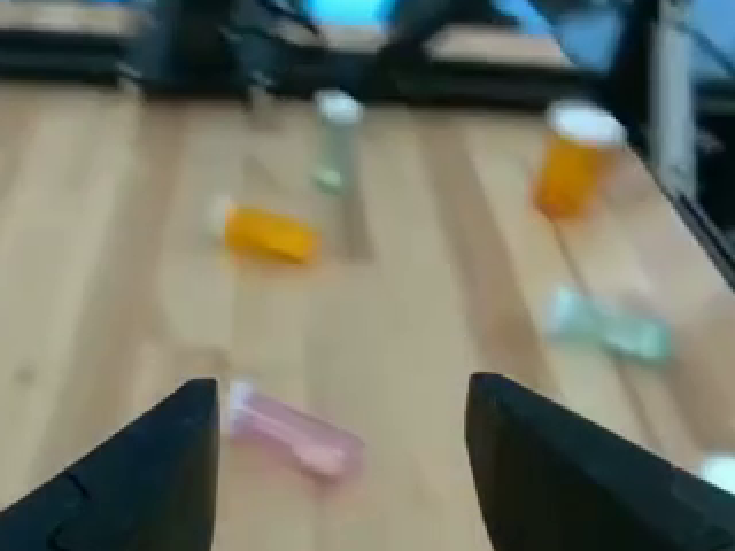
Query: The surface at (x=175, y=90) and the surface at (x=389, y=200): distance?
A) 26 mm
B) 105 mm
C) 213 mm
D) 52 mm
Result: C
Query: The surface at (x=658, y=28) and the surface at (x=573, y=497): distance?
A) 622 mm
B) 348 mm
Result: A
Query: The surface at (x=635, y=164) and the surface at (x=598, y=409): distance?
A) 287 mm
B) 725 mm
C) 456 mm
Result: A
